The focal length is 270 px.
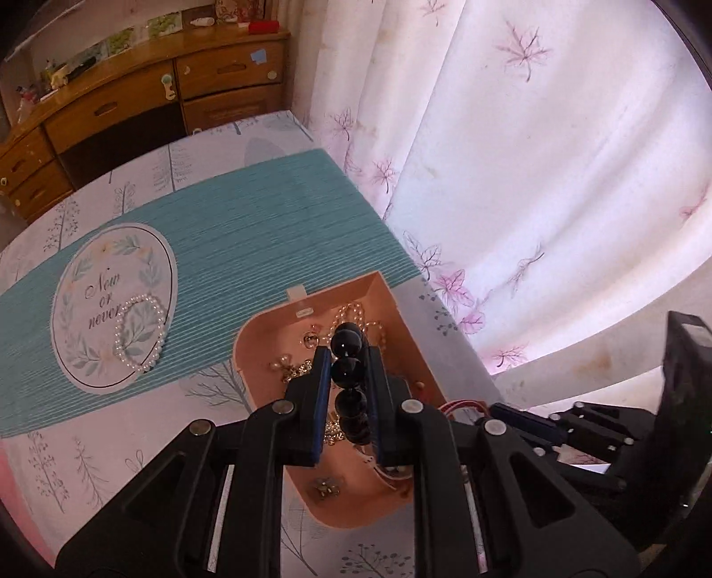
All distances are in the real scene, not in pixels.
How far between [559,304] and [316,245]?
277 millimetres

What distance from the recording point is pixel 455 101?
0.809 feet

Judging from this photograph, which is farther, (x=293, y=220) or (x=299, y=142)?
(x=299, y=142)

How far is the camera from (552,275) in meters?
0.229

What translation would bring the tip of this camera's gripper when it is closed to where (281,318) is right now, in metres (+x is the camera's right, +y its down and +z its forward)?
(-0.058, -0.001, 0.100)

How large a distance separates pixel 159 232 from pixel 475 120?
1.296 ft

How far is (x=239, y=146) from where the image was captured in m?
0.359

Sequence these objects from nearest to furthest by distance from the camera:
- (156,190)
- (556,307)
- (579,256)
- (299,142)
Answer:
1. (579,256)
2. (556,307)
3. (156,190)
4. (299,142)

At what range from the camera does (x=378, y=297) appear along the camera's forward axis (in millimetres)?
244

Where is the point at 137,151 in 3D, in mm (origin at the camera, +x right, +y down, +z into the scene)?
(-721, -438, 646)

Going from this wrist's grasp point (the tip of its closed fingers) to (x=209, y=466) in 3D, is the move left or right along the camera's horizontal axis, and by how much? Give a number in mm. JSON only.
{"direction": "left", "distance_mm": 37}

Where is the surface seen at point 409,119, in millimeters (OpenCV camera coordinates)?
(104, -276, 406)

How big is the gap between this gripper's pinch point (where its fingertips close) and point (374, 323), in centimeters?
12.7

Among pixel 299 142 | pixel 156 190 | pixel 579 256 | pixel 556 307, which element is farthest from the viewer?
pixel 299 142

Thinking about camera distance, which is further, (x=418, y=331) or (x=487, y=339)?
(x=487, y=339)

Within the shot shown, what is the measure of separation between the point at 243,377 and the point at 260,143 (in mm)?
344

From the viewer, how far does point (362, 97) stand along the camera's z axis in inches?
16.24

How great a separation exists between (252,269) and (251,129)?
0.273 m

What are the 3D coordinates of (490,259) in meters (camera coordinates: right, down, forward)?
(0.210, -0.029, 0.367)

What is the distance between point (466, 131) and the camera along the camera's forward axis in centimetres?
26.4

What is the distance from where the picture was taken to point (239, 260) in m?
0.271

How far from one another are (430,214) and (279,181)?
8.71 inches

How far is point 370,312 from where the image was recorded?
26.0 centimetres

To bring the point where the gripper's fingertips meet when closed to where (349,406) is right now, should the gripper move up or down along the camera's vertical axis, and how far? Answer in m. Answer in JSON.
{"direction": "down", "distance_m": 0.025}

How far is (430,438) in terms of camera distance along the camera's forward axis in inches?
2.43

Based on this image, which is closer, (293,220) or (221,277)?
(221,277)

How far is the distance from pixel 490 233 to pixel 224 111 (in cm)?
86.4
